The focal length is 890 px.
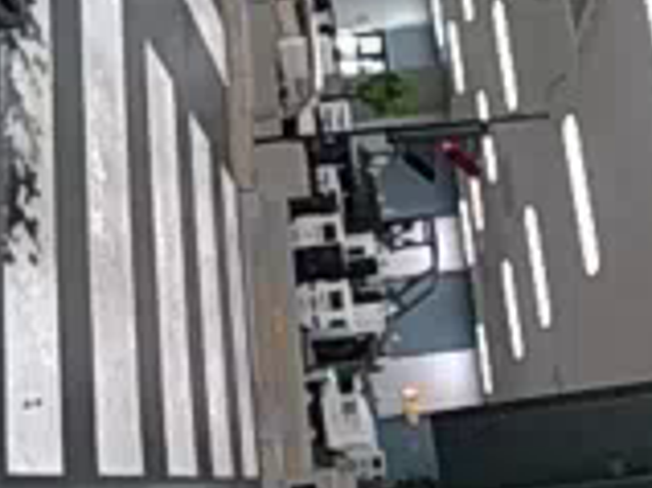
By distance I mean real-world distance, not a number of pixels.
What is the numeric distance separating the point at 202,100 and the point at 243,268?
1497 millimetres

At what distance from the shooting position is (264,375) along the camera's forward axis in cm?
732.2

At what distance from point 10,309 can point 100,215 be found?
1021 mm

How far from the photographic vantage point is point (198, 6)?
6.380 metres

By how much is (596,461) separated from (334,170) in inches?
340.76

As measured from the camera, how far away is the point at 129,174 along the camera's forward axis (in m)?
4.117

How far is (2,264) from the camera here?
2636 millimetres

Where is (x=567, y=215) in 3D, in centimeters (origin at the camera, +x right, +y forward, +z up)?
(211.9, 775.6, 24.6)

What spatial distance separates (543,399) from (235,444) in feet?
14.055

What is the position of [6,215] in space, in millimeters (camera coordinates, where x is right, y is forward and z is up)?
(-967, 2727, 85)

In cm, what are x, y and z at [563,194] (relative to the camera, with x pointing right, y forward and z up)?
(210.4, 784.1, 42.9)

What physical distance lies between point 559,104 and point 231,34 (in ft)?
8.988

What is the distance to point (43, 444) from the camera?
2754mm

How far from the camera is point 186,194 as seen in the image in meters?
5.252

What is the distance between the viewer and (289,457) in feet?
23.629

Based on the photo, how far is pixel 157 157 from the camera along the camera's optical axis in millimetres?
4684

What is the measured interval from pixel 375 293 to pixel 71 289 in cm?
777.0

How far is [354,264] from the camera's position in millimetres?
10544
